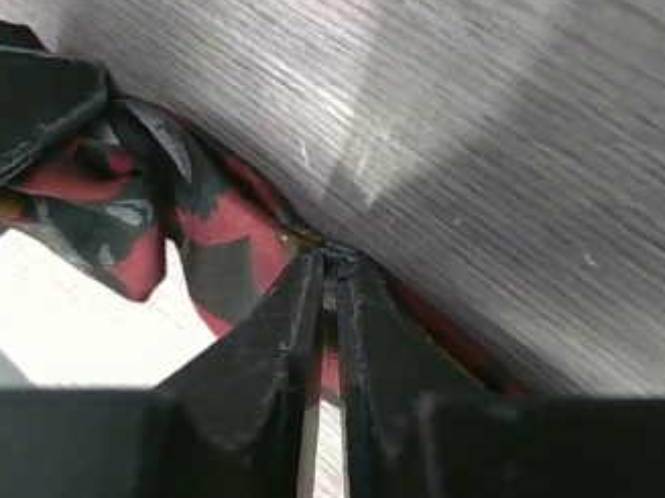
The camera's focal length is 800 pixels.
Is the arm lined up on the fabric at <145, 181>, give or take 1 inch?
No.
